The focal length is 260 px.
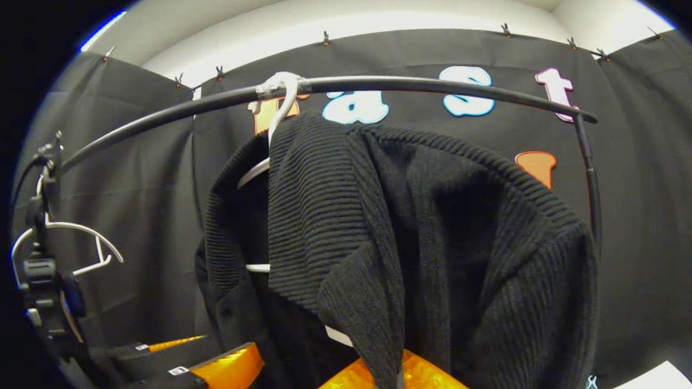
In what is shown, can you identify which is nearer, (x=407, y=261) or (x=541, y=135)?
(x=407, y=261)

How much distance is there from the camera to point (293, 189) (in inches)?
5.84

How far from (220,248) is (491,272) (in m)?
0.223

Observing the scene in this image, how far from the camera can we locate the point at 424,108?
0.855 metres

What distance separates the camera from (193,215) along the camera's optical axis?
107.5 cm

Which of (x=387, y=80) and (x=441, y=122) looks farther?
(x=441, y=122)

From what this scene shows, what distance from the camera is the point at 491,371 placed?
3.51 inches

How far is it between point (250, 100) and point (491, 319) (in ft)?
0.921

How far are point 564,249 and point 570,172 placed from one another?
0.951 m

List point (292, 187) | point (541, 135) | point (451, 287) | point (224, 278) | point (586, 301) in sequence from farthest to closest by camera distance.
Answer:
point (541, 135)
point (224, 278)
point (292, 187)
point (451, 287)
point (586, 301)

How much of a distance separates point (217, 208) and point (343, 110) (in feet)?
2.713

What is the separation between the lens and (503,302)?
94 mm

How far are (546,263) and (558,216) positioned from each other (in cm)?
2.6

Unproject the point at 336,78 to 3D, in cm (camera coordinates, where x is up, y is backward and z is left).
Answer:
(13.4, -23.5, 1.4)

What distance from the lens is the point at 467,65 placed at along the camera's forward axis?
0.829 metres

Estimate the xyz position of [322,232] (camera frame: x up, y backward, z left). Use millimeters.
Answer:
(-21, -124, 12)

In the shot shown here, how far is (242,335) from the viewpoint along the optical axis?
19.9 cm

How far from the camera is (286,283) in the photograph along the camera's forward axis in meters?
0.137

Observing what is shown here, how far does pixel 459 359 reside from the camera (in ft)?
0.362

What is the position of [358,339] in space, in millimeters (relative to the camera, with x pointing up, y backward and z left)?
(-72, -96, -3)

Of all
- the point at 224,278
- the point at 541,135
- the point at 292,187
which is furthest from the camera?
the point at 541,135

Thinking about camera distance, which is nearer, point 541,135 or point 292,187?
point 292,187

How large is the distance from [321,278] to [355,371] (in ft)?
0.183
